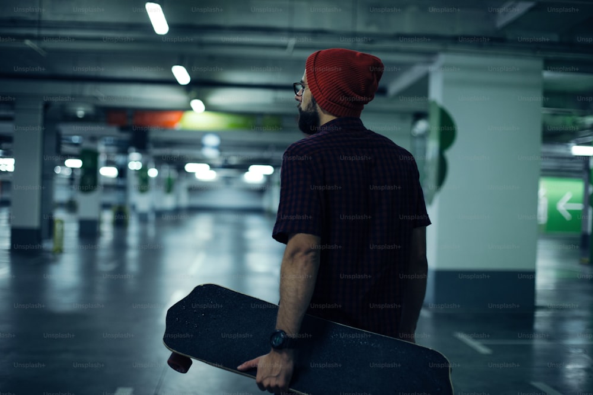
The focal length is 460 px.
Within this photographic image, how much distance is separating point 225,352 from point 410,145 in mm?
10347

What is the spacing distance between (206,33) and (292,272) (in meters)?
5.79

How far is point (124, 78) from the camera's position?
9.38m

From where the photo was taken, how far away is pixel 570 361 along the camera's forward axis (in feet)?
15.7

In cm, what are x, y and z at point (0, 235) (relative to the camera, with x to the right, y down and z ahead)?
(-1053, 135, 1650)

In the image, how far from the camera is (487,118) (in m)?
7.01

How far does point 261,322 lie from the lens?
1494mm

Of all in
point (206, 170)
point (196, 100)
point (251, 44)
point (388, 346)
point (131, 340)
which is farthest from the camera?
point (206, 170)

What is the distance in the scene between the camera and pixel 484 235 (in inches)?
275

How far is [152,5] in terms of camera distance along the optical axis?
473 cm

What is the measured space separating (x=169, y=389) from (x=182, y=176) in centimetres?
4239

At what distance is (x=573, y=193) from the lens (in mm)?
25766

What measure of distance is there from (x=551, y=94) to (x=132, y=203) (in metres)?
35.6

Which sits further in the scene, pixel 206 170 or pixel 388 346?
pixel 206 170

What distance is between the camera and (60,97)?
456 inches

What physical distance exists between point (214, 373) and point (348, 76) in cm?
353

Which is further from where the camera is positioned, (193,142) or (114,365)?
(193,142)

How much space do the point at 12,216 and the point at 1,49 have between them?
5.51 metres

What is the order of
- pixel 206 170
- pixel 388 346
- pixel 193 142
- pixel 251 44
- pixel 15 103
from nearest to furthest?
pixel 388 346
pixel 251 44
pixel 15 103
pixel 193 142
pixel 206 170

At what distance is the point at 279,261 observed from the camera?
11.6 m

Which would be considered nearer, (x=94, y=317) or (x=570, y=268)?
(x=94, y=317)

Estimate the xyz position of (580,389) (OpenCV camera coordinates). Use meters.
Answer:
(2.44, 1.65, 3.98)

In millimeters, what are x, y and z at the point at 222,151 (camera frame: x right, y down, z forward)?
(-3851, -2382, 24172)
